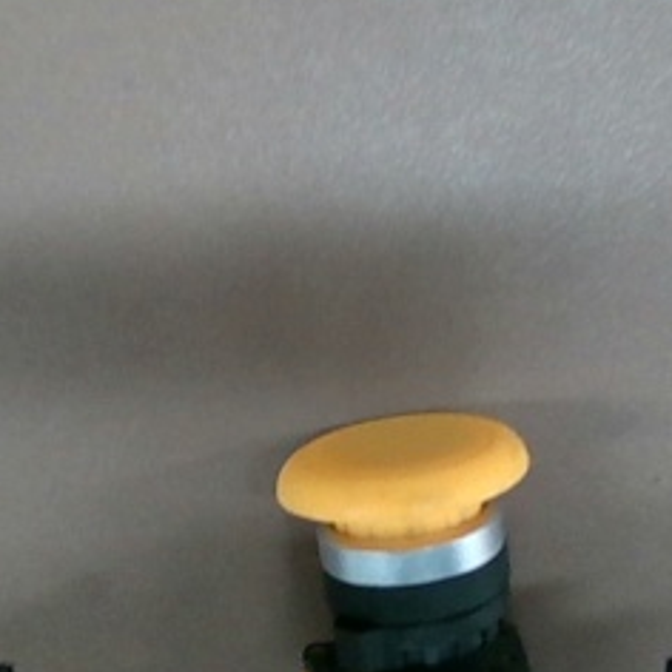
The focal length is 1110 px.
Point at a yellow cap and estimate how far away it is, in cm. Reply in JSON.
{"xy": [411, 476], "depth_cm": 17.2}
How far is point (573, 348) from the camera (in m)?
0.19
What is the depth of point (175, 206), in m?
0.19
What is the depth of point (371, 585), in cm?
17.2
